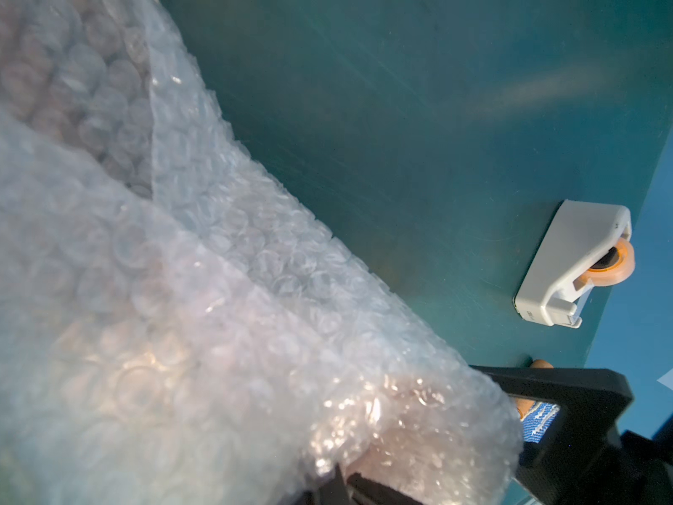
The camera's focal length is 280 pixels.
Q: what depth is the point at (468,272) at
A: 239 mm
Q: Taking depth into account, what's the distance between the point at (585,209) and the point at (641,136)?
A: 206 mm
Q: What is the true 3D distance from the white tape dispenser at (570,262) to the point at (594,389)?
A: 192 mm
